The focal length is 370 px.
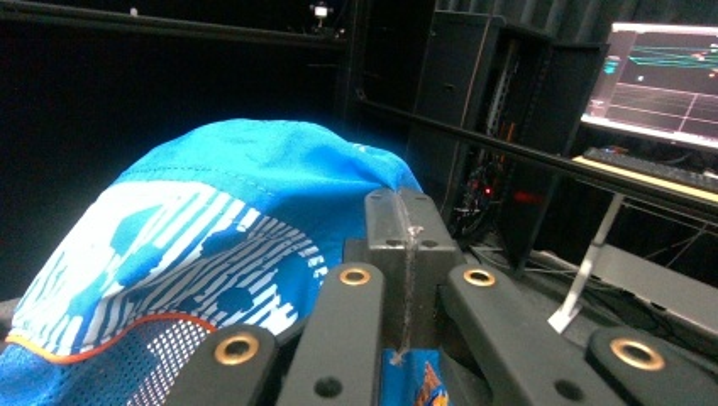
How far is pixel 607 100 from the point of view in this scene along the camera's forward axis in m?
1.326

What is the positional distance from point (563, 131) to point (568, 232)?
2.234 feet

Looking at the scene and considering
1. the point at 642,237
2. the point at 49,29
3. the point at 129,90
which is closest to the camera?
the point at 49,29

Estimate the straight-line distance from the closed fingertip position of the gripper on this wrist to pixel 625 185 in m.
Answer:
1.031

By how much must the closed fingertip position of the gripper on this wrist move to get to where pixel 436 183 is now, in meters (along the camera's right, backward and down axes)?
(0.320, -1.449, -0.087)

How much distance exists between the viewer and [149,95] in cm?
106.9

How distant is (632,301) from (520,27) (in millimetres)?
1413

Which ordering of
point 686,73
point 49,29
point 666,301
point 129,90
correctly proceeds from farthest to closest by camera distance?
point 666,301, point 686,73, point 129,90, point 49,29

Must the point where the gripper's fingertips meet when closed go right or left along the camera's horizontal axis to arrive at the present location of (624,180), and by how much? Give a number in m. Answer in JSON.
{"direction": "right", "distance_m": 0.652}

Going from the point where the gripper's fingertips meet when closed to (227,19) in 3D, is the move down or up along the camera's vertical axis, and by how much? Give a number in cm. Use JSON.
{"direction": "up", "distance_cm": 58.1}

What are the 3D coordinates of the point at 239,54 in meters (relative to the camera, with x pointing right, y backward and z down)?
(-0.380, -1.172, -0.473)

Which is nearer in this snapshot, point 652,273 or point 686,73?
point 686,73

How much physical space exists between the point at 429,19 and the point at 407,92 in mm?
290

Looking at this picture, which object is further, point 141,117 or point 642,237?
point 642,237

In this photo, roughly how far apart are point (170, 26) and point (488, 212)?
67.82 inches

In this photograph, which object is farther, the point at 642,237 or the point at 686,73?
the point at 642,237

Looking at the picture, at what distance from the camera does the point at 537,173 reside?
164.3 cm

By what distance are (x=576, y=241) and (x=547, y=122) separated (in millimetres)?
672

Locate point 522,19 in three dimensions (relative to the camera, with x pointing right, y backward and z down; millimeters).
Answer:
(869, -1937, -972)

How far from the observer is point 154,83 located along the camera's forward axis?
106.3cm

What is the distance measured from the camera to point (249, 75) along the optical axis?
1228mm

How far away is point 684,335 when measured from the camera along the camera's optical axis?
63.38 inches

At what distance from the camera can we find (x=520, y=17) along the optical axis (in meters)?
1.942

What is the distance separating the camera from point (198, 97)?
3.797 ft

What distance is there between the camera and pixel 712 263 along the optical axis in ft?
4.808

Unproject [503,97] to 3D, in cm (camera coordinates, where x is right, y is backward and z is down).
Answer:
(75.7, -191.0, -54.9)

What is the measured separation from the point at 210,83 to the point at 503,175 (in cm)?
152.9
